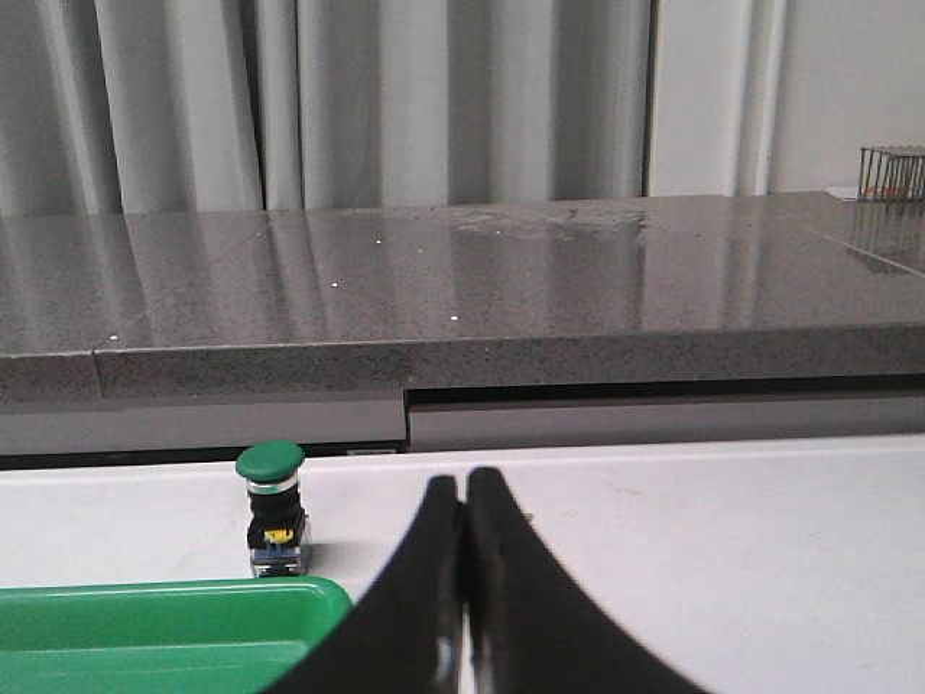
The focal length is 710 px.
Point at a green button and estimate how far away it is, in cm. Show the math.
Position in the image: (268, 461)
Opposite edges: (236, 470), (304, 452)
Size in the image = √((304 − 236)² + (470 − 452)²) = 70 px
Actual size ≈ 3.9 cm
Depth = focal length × actual size / size in the image = 710 × 3.9 / 70 = 39.6 cm
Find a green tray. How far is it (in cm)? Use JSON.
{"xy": [210, 636], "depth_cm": 38.0}
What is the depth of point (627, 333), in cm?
53.2
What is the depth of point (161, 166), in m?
1.118
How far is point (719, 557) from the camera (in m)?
0.436
